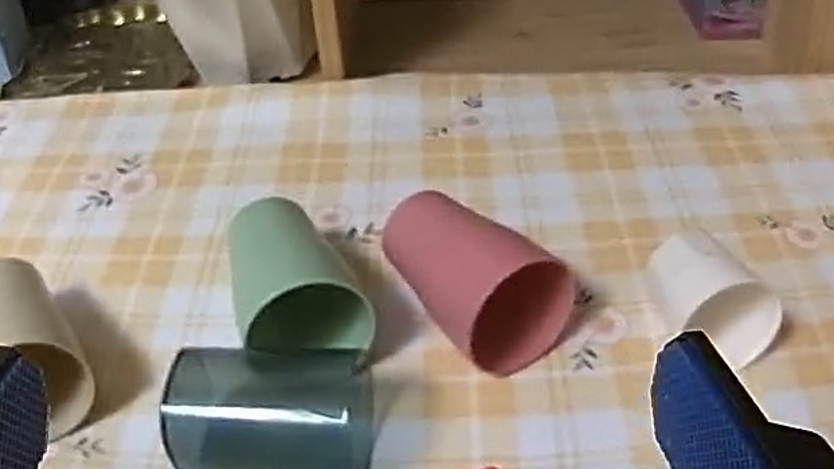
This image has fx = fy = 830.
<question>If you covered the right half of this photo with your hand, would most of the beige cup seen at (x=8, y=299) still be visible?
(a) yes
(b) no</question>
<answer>(a)</answer>
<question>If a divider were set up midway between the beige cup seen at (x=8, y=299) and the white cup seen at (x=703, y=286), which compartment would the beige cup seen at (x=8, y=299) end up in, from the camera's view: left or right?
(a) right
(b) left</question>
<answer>(b)</answer>
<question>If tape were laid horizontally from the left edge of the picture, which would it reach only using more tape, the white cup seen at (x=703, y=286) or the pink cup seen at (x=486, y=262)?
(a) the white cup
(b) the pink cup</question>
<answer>(a)</answer>
